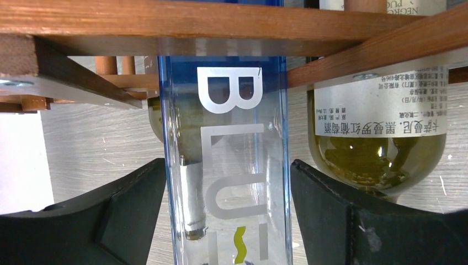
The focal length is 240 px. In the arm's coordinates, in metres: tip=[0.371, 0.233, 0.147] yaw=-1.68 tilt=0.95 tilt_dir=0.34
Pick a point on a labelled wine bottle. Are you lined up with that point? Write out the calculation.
Labelled wine bottle: pixel (377, 118)
Where the gripper would land, going straight down: (290, 146)
Error right in the picture ≈ 0.081 m
Error up in the picture ≈ 0.028 m
Picture right, in the arm's axes = (cos(yaw), sin(yaw)) = (cos(-1.68), sin(-1.68)) = (-0.109, -0.994)
Picture up, in the arm's axes = (-sin(yaw), cos(yaw)) = (0.994, -0.109)
Move = error right × picture right + error up × picture up = 0.081 × (-0.109, -0.994) + 0.028 × (0.994, -0.109) = (0.019, -0.084) m
Goal = tip + move = (0.371, 0.233) + (0.019, -0.084) = (0.390, 0.149) m
Distance to move = √(0.019² + (-0.084)²) = 0.086 m
Lined up (within 0.02 m)? 0.086 ≥ 0.02, so no
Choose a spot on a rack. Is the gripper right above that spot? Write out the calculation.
Rack: pixel (381, 44)
Where the gripper would land, going straight down: (290, 146)
Error right in the picture ≈ 0.081 m
Error up in the picture ≈ 0.048 m
Picture right, in the arm's axes = (cos(yaw), sin(yaw)) = (cos(-1.68), sin(-1.68)) = (-0.109, -0.994)
Picture up, in the arm's axes = (-sin(yaw), cos(yaw)) = (0.994, -0.109)
Move = error right × picture right + error up × picture up = 0.081 × (-0.109, -0.994) + 0.048 × (0.994, -0.109) = (0.039, -0.086) m
Goal = tip + move = (0.371, 0.233) + (0.039, -0.086) = (0.410, 0.147) m
Distance to move = √(0.039² + (-0.086)²) = 0.094 m
Lined up (within 0.02 m)? 0.094 ≥ 0.02, so no
